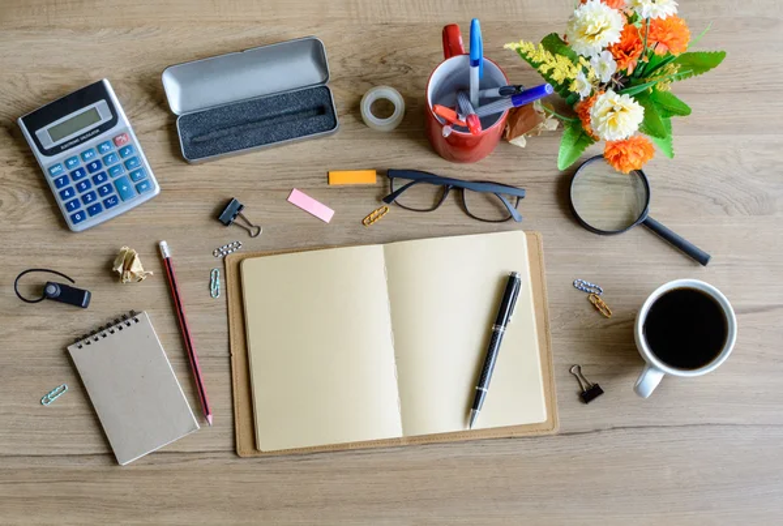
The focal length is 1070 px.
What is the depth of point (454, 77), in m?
1.007
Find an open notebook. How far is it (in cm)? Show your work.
Position in the image: (388, 340)
Opposite edges: (249, 355), (534, 324)
Size in pixels = √((534 − 249)² + (355 − 324)²) = 287 px
Real size ≈ 27.5 cm
Distance = focal length × real size ÷ size in pixels = 1070 × 27.5 ÷ 287 = 102.5 cm
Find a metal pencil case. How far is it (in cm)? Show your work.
Position in the image: (251, 99)
Opposite edges: (174, 112), (328, 81)
Size in pixels = √((328 − 174)² + (112 − 81)²) = 157 px
Real size ≈ 15.4 cm
Distance = focal length × real size ÷ size in pixels = 1070 × 15.4 ÷ 157 = 105.0 cm
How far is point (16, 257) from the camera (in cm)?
104.1
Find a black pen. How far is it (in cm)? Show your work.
Position in the image: (495, 343)
Opposite edges: (470, 428), (517, 273)
Size in pixels = √((517 − 470)² + (428 − 273)²) = 162 px
Real size ≈ 15.5 cm
Distance = focal length × real size ÷ size in pixels = 1070 × 15.5 ÷ 162 = 102.4 cm
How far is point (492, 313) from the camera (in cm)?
103.0
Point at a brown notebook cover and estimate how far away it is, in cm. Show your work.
Position in the image: (453, 436)
Opposite edges: (231, 371), (550, 366)
Size in pixels = √((550 − 231)² + (371 − 366)²) = 319 px
Real size ≈ 30.8 cm
Distance = focal length × real size ÷ size in pixels = 1070 × 30.8 ÷ 319 = 103.3 cm
